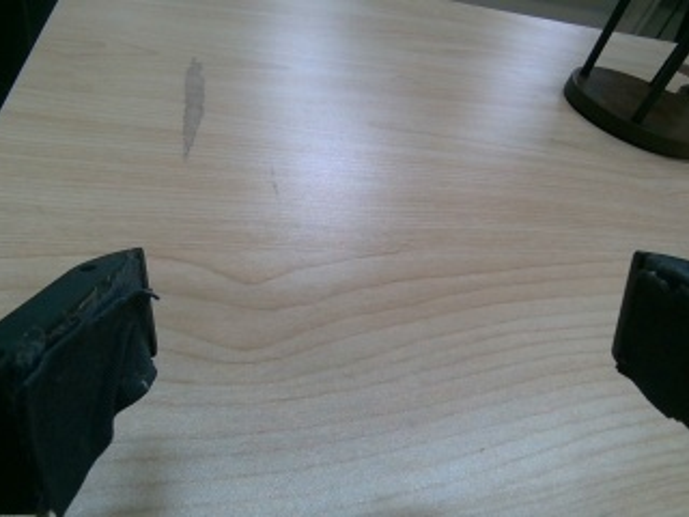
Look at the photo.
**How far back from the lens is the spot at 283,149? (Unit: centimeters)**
It's 21.1 cm away.

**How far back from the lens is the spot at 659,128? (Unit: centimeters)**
It's 30.5 cm away.

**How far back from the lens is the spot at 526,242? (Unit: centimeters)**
It's 20.4 cm away.

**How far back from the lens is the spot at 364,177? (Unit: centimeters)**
It's 21.0 cm away.

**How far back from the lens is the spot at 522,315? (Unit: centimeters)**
It's 17.1 cm away.

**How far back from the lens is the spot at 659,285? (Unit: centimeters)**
It's 7.7 cm away.

